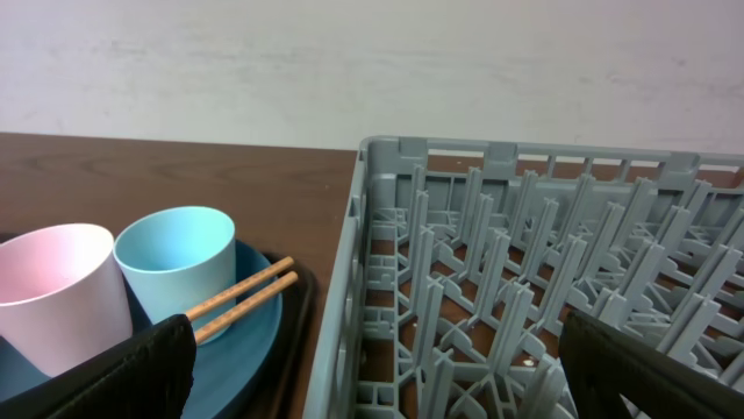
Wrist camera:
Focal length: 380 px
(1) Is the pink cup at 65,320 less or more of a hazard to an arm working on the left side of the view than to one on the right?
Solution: More
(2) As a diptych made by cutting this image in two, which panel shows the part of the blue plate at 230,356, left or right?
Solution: Left
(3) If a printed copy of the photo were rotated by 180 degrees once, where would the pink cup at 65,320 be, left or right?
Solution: Right
